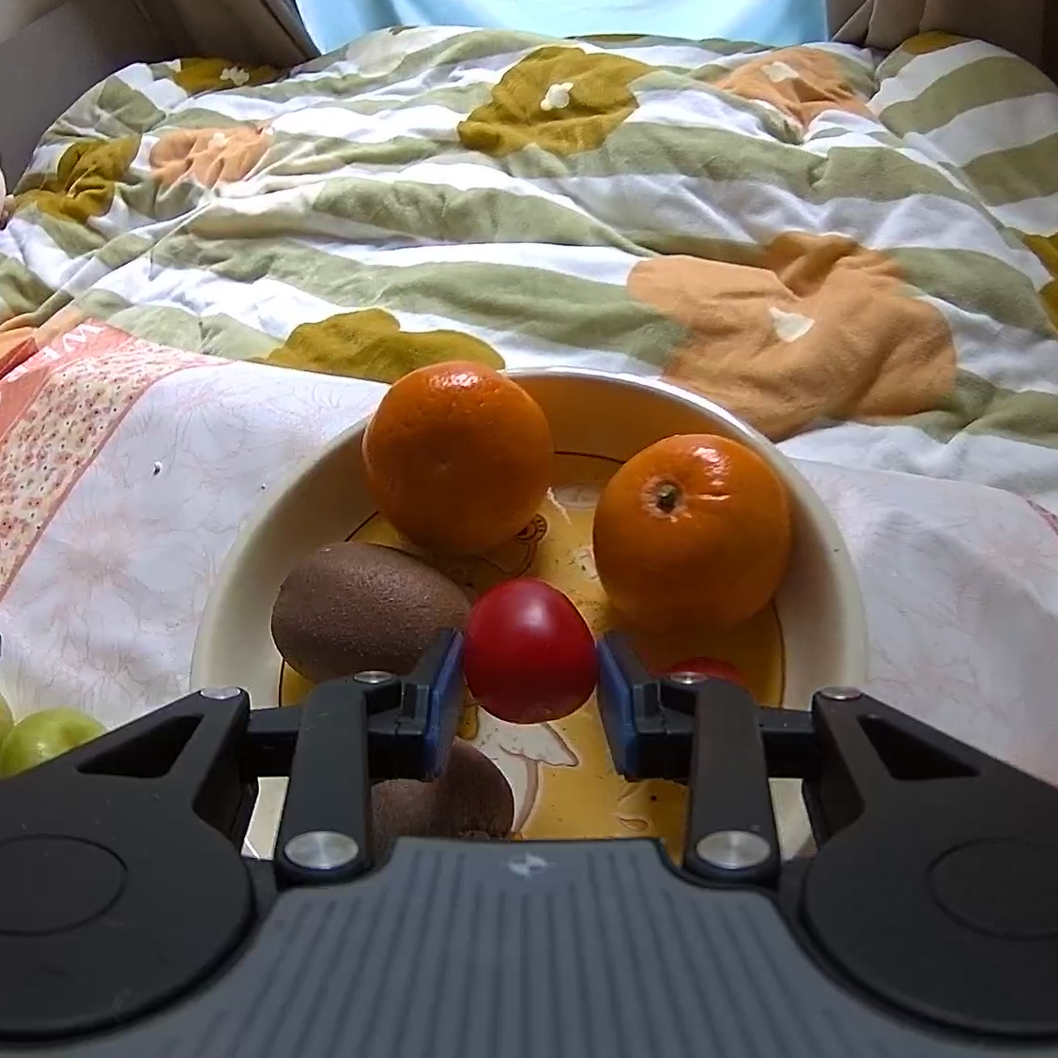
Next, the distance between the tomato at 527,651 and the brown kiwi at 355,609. Roughly 7.9 cm
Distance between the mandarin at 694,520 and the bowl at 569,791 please Roughly 8.5 cm
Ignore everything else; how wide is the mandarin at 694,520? Roughly 5.6 cm
